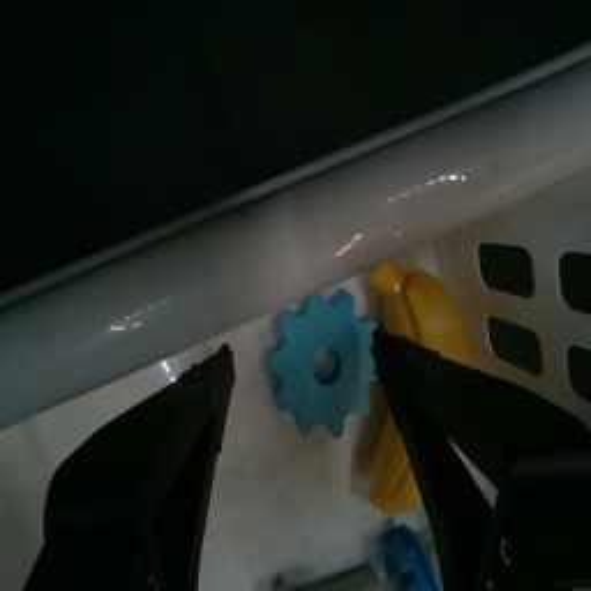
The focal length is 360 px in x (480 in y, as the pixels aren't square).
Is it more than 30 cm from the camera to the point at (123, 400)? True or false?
false
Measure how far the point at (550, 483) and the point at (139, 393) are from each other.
15.0 cm
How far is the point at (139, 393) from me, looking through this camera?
16.1 cm
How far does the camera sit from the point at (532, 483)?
7.2 cm
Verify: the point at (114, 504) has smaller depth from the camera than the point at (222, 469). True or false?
true
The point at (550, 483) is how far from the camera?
7.2 cm
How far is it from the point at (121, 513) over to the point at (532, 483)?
8.1 cm
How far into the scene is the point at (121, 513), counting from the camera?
6.9 cm
